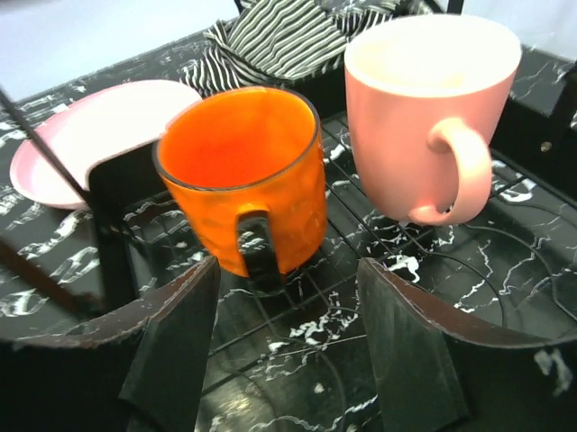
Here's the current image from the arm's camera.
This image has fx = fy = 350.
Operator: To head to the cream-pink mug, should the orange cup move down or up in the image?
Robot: up
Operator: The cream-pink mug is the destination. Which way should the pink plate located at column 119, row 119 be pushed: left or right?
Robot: right
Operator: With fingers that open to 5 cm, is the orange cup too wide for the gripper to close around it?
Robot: Yes
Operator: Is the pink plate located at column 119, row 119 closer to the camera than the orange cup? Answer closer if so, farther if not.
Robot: farther
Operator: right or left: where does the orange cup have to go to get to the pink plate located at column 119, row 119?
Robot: left
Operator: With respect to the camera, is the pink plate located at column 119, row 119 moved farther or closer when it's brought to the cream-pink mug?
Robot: closer
